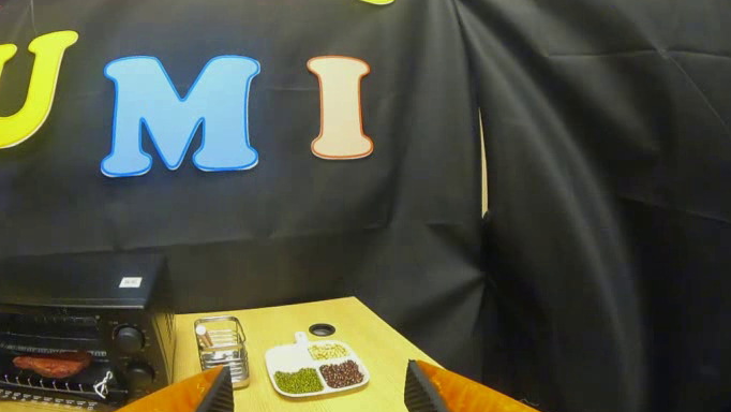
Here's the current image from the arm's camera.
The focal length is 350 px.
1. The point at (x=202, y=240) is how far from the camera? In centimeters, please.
61.9 cm.
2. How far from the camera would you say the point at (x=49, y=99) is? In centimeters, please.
43.7 cm.
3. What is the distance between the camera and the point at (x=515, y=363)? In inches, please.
29.5 in.
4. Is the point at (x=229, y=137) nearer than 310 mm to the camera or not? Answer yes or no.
No.
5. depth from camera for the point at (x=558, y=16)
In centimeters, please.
61.2 cm.
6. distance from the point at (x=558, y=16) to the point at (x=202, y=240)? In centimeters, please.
101.4 cm.
